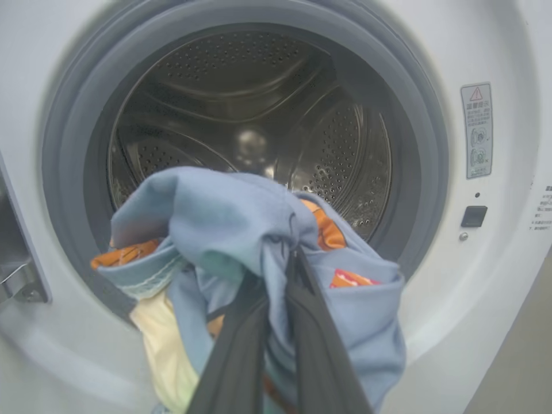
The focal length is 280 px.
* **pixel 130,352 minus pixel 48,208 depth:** 7 cm.
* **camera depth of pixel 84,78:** 17 cm.
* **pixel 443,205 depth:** 25 cm.
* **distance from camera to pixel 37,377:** 25 cm.
